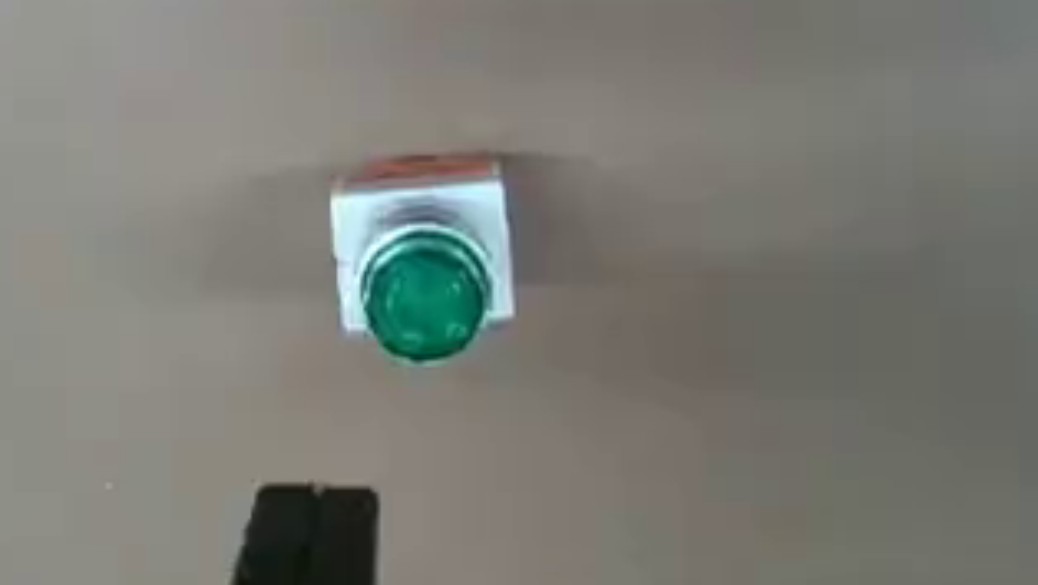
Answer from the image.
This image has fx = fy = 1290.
[INFO] distance from camera to the green switch: 238 mm
[INFO] the green switch width across: 23 mm
